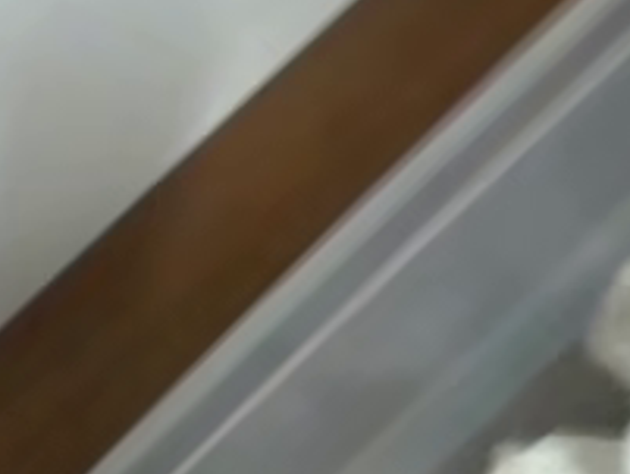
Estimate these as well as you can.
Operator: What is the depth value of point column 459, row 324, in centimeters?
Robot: 28.4
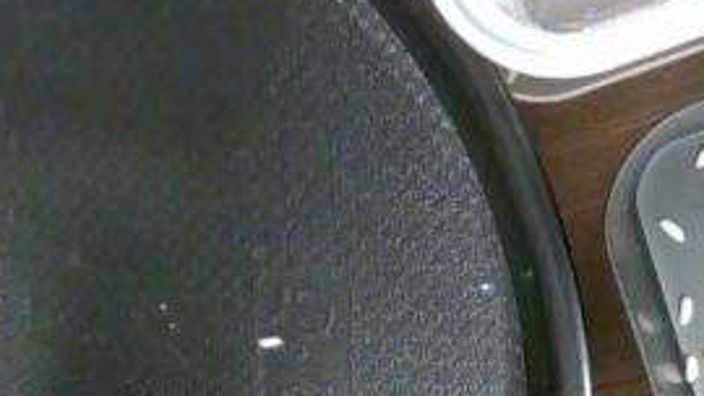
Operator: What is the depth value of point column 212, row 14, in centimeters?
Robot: 22.7
